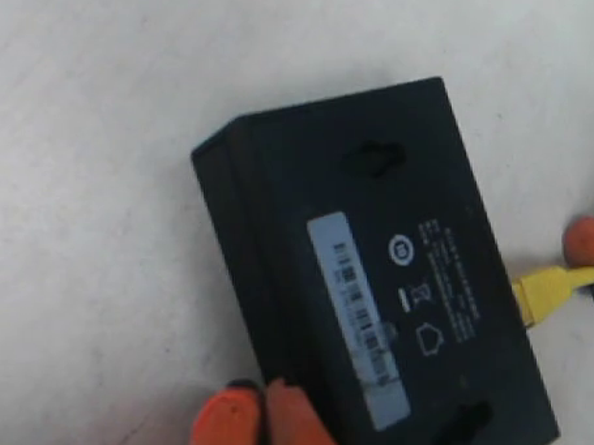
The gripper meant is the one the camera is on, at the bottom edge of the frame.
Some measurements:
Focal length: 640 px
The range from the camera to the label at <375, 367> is 11 cm.
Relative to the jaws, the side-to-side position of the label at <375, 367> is 2 cm to the right.
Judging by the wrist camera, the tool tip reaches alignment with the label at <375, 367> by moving up.
